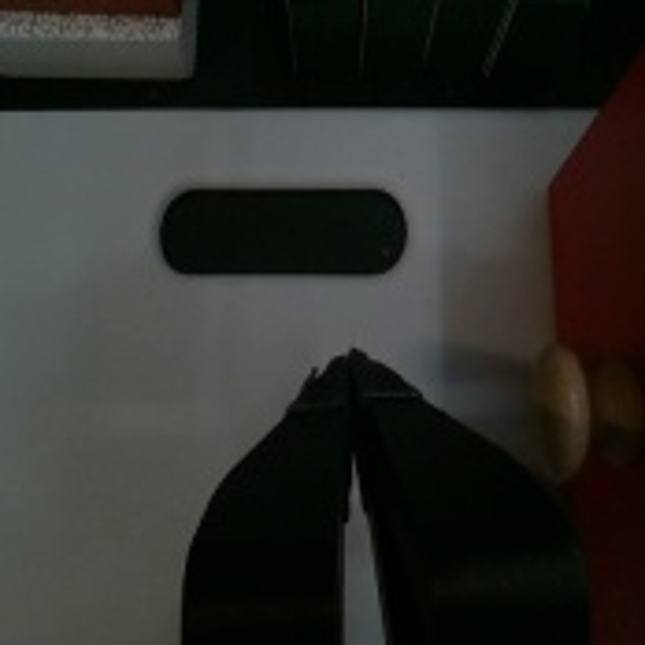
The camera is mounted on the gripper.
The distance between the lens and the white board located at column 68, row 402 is 16.9 cm.
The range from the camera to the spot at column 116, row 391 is 16.9 cm.
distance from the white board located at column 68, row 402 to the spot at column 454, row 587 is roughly 13.4 cm
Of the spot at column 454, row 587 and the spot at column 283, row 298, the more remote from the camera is the spot at column 283, row 298.
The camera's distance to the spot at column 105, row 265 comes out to 17.4 cm.
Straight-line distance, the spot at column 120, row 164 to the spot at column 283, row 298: 5.9 cm.
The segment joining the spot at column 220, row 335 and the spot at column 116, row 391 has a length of 3.3 cm.
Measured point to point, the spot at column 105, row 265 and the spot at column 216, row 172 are 3.9 cm apart.
